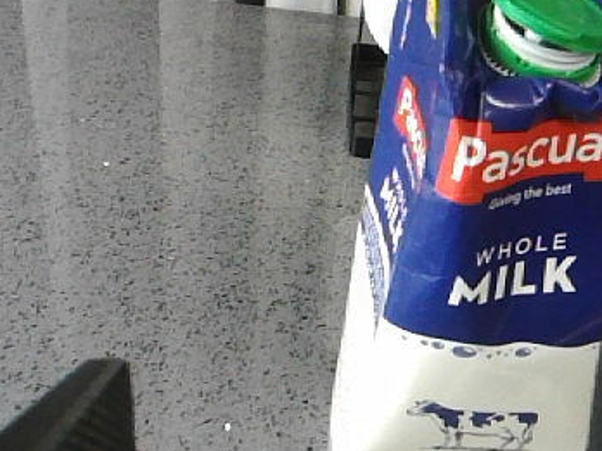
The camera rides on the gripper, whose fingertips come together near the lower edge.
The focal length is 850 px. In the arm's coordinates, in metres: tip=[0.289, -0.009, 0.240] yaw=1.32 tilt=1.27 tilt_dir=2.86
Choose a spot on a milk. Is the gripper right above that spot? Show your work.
Milk: pixel (497, 241)
Going straight down, the gripper lands: below the picture
Offset right in the picture ≈ 0.033 m
Offset up in the picture ≈ 0.085 m
Picture right, in the arm's axes = (cos(yaw), sin(yaw)) = (cos(1.32), sin(1.32)) = (0.248, 0.969)
Picture up, in the arm's axes = (-sin(yaw), cos(yaw)) = (-0.969, 0.248)
Move = offset right × picture right + offset up × picture up = 0.033 × (0.248, 0.969) + 0.085 × (-0.969, 0.248) = (-0.074, 0.053) m
New position = tip + move = (0.289, -0.009) + (-0.074, 0.053) = (0.215, 0.044) m
Distance to move = √((-0.074)² + 0.053²) = 0.091 m
Lined up (within 0.02 m)? 0.091 ≥ 0.02, so no
